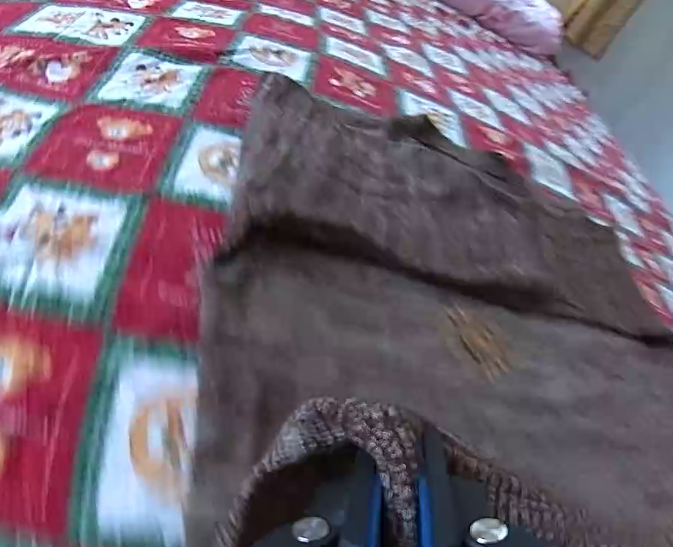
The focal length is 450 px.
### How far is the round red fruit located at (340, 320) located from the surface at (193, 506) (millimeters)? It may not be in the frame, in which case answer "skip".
skip

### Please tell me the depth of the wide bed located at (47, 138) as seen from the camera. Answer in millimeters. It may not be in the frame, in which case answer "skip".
249 mm

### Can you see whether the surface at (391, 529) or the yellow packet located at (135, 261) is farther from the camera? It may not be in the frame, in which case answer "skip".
skip

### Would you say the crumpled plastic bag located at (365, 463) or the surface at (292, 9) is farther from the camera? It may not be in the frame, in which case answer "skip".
skip

